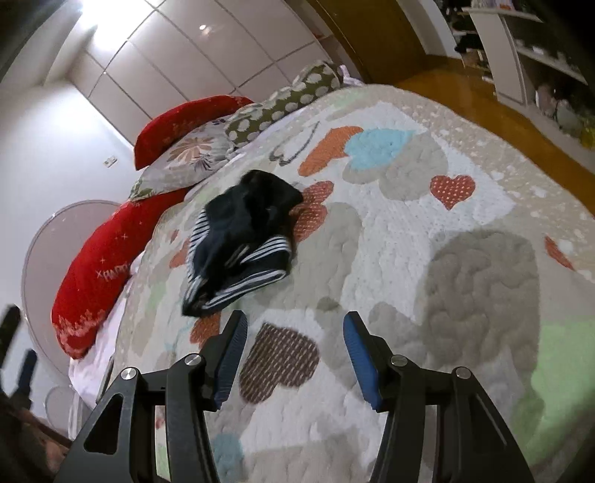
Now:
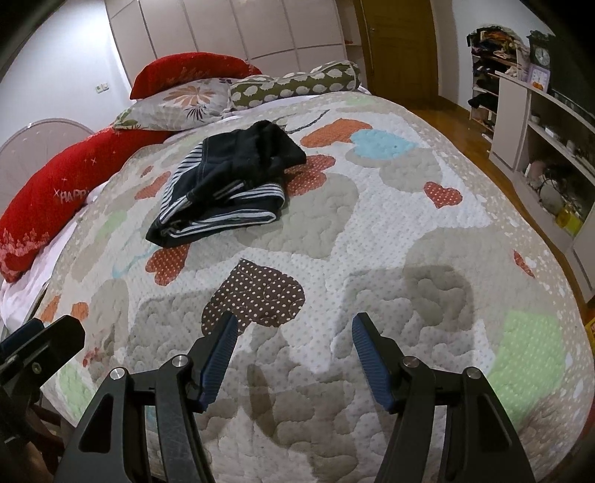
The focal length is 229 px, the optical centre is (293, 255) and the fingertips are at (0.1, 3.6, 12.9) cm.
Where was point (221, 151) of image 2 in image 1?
[223, 214]
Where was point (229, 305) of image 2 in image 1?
[259, 369]
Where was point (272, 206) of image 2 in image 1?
[280, 262]
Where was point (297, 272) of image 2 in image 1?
[311, 329]
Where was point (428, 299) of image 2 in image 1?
[444, 337]
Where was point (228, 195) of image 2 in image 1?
[238, 260]
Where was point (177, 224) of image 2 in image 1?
[205, 297]
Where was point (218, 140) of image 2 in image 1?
[217, 202]
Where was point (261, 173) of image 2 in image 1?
[259, 232]
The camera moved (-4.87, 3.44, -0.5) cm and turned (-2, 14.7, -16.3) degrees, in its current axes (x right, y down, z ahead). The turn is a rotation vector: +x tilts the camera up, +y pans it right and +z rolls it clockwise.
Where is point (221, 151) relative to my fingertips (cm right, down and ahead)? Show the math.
Same point in image 1: (223, 214)
Lens distortion: too large to triangulate
Depth by eye ~ 25.2 cm
Right of the camera ~ -8.9 cm
Down from the camera ~ -12.9 cm
Offset = (right, down, depth) - fingertips = (-8.9, -12.9, 25.2) - (0.1, 3.6, 12.9) = (-9.0, -16.5, 12.3) cm
Would closing now pinch that exact spot? no
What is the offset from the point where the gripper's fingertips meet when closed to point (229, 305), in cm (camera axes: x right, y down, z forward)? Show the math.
Same point in image 1: (259, 369)
Lens distortion: too large to triangulate
Depth by eye ~ 16.7 cm
Right of the camera ~ -4.9 cm
Down from the camera ~ 3.8 cm
Offset = (right, down, depth) - fingertips = (-4.9, 3.8, 16.7) - (0.1, 3.6, 12.9) = (-5.0, 0.2, 3.8) cm
Would closing now pinch that exact spot? no
